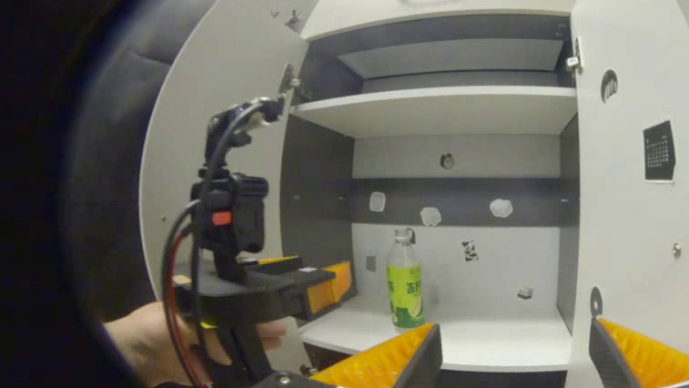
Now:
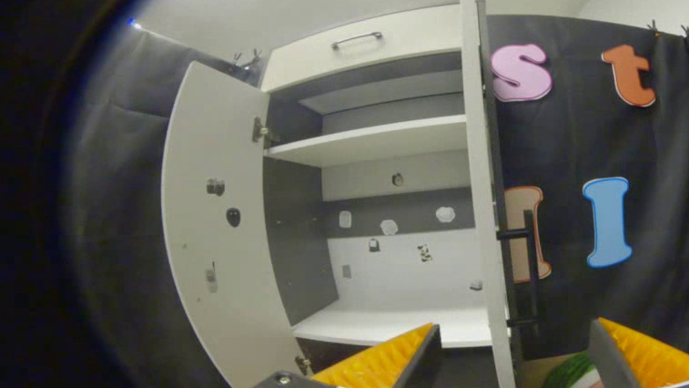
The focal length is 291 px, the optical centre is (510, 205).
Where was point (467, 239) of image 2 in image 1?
[523, 239]
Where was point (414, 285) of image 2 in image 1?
[451, 287]
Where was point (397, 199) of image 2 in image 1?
[444, 184]
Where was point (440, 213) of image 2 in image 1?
[495, 206]
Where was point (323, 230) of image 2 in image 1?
[348, 213]
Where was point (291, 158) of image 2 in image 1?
[321, 122]
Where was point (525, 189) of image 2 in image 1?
hidden
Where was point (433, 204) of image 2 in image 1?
[488, 194]
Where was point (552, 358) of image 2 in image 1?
hidden
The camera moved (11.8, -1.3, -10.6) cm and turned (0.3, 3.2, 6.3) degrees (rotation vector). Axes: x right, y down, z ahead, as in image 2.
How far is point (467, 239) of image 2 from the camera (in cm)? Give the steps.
Same point in image 1: (523, 239)
Lens distortion: small
Corrected for the turn = (523, 239) rotated by (-0.3, -3.2, -6.3) degrees = (511, 240)
Shift in x = 511 - 467 = 44 px
Pixels from centre = 511 - 510 = 1 px
Depth = (focal length · move right - pixels from centre · move ahead) / shift = (291 · 11.8 - 1 · (-10.6)) / 44 = (3433.8 - (-10.6)) / 44 = 3444.4 / 44 = 78.3 cm
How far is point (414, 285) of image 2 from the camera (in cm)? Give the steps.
Same point in image 1: (451, 287)
Lens distortion: too large to triangulate
Estimated depth ≈ 77.5 cm
